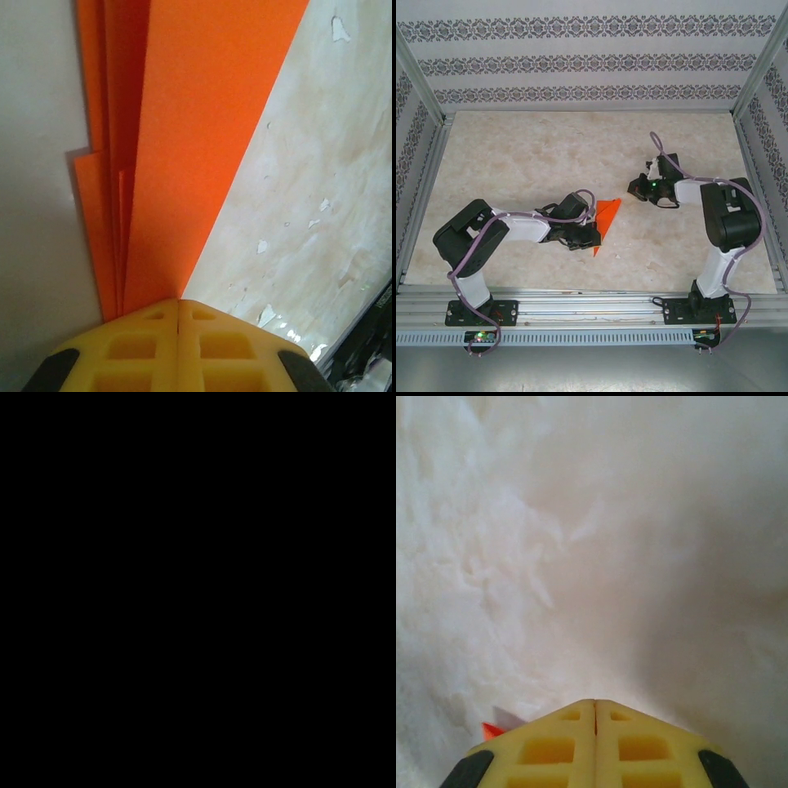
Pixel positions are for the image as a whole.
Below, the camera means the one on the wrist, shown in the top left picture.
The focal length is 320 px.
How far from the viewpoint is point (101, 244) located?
0.065 meters

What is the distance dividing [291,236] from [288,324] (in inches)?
2.34

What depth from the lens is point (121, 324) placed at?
74mm

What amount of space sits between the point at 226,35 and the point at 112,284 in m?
0.057

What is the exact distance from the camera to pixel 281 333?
166mm

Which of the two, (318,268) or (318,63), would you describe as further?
(318,268)

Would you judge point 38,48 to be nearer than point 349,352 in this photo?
Yes

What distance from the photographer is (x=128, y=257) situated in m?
0.068

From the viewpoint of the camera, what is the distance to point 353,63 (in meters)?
0.126

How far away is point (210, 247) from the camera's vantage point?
3.84 inches

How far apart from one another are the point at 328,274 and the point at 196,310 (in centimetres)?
12.9

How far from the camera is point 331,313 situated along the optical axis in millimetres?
220

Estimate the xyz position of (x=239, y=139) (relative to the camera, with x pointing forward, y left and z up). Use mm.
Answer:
(78, -10, 14)

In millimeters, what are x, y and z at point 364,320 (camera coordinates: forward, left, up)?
(307, -157, -116)

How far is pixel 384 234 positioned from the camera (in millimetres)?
255

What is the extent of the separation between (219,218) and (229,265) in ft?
0.069

